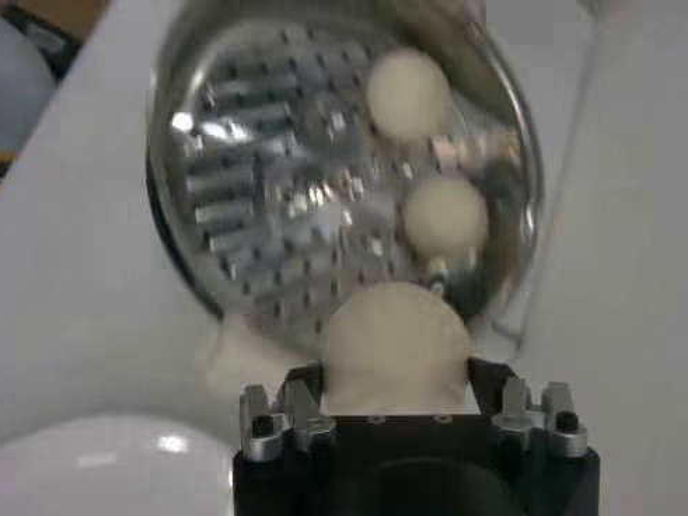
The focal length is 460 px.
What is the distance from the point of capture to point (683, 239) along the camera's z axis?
1.553 ft

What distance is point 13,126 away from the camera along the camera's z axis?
0.902 m

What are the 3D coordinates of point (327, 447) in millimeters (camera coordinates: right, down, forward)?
(-5, 61, 149)

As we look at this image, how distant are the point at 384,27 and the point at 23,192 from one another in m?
0.357

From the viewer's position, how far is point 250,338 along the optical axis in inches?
12.21

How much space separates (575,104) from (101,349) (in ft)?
2.391

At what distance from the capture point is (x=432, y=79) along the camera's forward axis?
1.257ft

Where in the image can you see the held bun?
(394,348)

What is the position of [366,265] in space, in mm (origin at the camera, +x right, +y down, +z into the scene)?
(20, 7, 389)

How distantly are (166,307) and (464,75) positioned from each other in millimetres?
357

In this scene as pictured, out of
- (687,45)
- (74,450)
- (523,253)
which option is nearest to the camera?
(523,253)

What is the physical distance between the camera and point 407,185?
0.405 m

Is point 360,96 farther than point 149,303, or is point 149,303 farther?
point 149,303

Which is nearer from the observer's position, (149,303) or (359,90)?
(359,90)

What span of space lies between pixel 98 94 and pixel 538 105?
0.579m

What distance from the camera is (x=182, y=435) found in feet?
1.457

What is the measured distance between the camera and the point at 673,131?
21.11 inches

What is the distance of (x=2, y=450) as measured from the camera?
0.390m
